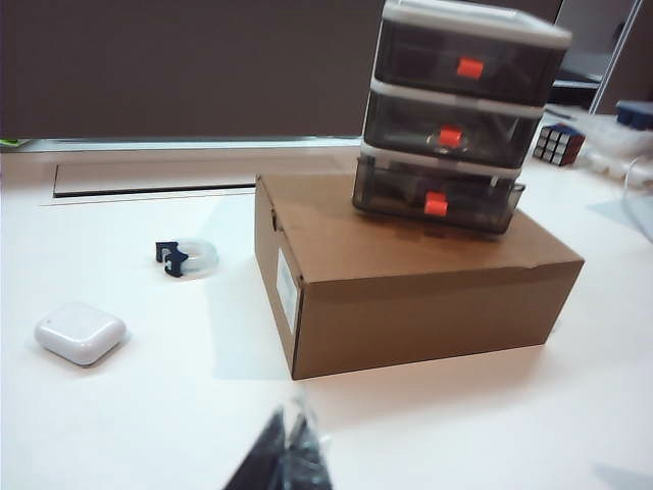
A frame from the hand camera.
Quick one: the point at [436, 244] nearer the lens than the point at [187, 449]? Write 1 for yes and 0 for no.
0
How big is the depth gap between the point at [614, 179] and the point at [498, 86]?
Approximately 492 mm.
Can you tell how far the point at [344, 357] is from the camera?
346 mm, roughly.
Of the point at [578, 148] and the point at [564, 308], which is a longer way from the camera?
I'd go with the point at [578, 148].
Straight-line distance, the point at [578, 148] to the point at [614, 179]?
Just about 83 mm.
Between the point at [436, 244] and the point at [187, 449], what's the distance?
226 mm or so.
